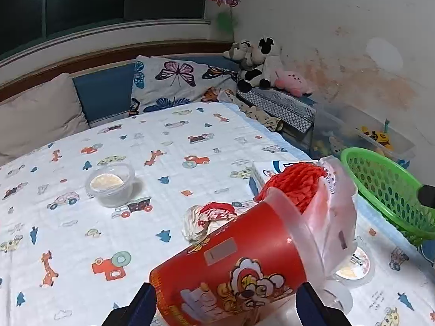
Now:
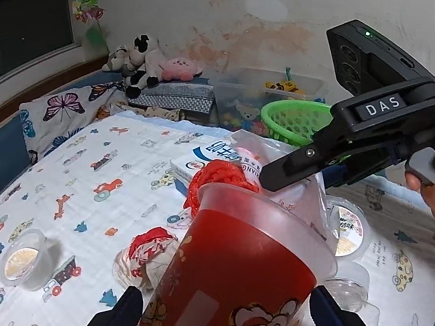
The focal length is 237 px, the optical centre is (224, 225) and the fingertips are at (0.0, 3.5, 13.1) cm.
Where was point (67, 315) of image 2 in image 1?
[126, 234]
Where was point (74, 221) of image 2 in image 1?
[160, 173]
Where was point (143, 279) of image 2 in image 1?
[201, 230]
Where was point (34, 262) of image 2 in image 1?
[119, 187]
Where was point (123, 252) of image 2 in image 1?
[197, 207]
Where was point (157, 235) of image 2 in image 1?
[228, 208]
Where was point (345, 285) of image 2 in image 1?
[331, 299]
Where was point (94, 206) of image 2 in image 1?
[180, 169]
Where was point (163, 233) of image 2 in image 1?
[231, 209]
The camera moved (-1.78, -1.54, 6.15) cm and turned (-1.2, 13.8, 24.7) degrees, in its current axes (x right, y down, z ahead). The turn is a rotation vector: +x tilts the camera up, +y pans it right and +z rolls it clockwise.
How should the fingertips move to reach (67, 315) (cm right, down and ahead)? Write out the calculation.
Same point in image 1: (126, 234)
Lens distortion: too large to triangulate
Depth by eye ≈ 16.5 cm
Right of the camera ≈ -13.9 cm
Down from the camera ≈ 8.0 cm
Offset = (right, down, depth) − fingertips = (-13.9, 8.0, 16.5) − (0.0, 3.5, 13.1) = (-13.9, 4.5, 3.4) cm
If I closed now, would that point be between the fingertips? no
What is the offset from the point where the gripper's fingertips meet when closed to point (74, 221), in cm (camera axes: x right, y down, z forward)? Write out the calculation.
Same point in image 1: (160, 173)
Lens distortion: large, but it mostly cancels out here
Without the rotation = (160, 173) rotated by (1.2, -13.8, -24.7) degrees = (75, 210)
Parallax in y = 210 − 221 = -11 px
Pixels from centre = 210 − 225 = -15 px
Depth = (focal length × move down − pixels from centre × move ahead) / parallax = (237 × (-1.54) − (-15) × 6.15) / (-11) = (-364.98 − (-92.25)) / (-11) = -272.73 / (-11) = 24.8 cm
Right of the camera ≈ -18.3 cm
Down from the camera ≈ -0.5 cm
Offset = (right, down, depth) − fingertips = (-18.3, -0.5, 24.8) − (0.0, 3.5, 13.1) = (-18.3, -4.0, 11.7) cm
If I closed now, would that point be between the fingertips? no
